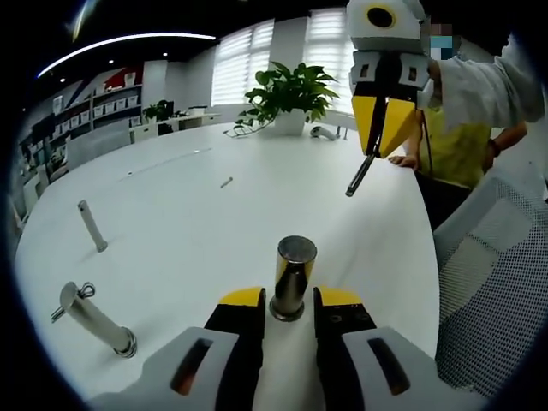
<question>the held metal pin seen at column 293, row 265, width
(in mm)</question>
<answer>approximately 18 mm</answer>
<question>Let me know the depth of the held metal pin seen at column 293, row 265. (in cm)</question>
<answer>approximately 8.5 cm</answer>
